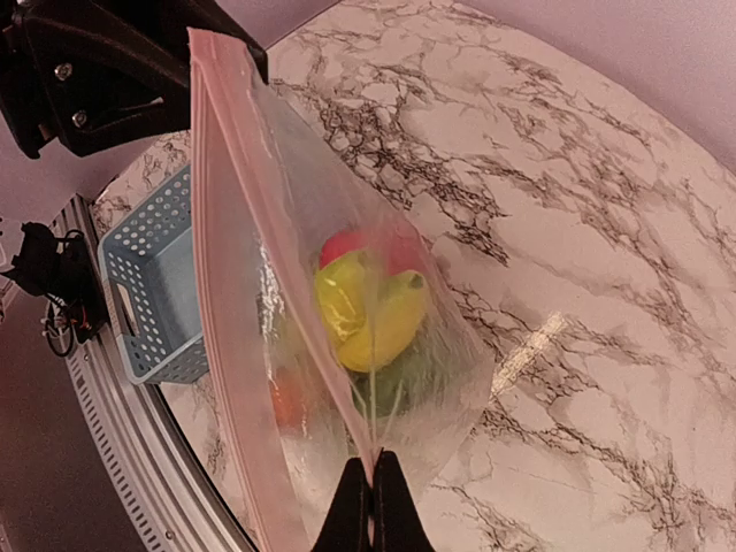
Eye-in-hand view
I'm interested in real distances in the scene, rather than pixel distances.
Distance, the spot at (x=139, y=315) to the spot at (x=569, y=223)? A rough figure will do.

49 centimetres.

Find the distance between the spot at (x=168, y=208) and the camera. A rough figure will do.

45 centimetres.

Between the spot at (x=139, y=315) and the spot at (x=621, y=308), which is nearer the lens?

The spot at (x=621, y=308).

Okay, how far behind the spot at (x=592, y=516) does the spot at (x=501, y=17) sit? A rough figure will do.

25 centimetres.

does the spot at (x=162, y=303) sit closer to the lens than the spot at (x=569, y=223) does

No.

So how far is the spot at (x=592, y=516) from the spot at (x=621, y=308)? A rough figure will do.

20 centimetres.

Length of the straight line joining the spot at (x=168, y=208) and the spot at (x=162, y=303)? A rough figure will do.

12 centimetres.

